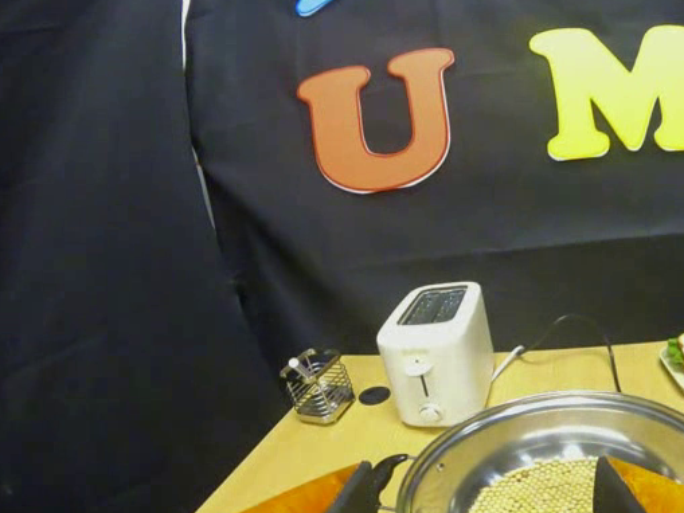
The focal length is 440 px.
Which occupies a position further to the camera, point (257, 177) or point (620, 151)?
point (257, 177)

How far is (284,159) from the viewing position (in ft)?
2.75

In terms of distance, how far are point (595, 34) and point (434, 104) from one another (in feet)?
1.09

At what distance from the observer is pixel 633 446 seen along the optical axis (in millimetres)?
295

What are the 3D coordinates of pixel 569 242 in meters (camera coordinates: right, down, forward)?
(0.391, -0.033, 0.672)

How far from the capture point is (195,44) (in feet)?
2.80

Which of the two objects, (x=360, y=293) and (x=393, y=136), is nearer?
(x=393, y=136)

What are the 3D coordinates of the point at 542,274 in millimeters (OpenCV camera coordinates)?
(354, 34, 703)

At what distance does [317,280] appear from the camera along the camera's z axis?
2.878ft

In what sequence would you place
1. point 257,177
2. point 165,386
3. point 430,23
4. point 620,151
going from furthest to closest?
point 257,177, point 165,386, point 430,23, point 620,151

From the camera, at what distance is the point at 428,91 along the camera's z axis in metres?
0.72

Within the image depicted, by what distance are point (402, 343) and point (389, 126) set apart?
1.518 ft

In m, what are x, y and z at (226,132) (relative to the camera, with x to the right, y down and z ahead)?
(-0.265, -0.295, 0.869)

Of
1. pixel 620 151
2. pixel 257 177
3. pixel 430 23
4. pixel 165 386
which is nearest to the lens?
pixel 620 151

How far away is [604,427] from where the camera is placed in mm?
320

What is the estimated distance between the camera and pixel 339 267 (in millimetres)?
852

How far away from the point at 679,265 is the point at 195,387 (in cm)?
97.7

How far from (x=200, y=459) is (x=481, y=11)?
1130mm

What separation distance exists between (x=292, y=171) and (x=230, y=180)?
0.15 meters

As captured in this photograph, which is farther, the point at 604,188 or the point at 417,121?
the point at 417,121

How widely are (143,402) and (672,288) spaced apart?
1029 millimetres

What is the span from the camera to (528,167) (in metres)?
0.68

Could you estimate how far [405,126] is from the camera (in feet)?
2.45
